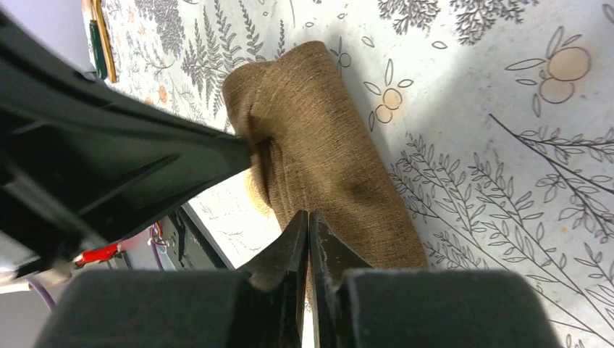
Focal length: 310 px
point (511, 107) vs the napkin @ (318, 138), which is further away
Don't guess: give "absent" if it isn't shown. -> napkin @ (318, 138)
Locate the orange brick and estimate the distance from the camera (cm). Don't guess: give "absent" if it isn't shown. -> absent
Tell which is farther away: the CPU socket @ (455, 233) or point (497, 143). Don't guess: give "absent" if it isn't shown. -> absent
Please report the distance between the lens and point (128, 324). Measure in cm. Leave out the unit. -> 3.0
